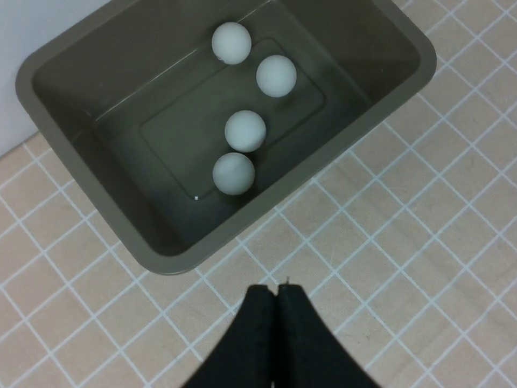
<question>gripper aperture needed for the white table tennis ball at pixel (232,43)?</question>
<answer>About 0.038m.</answer>
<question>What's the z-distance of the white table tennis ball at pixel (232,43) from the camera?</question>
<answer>Looks like 0.466m.</answer>
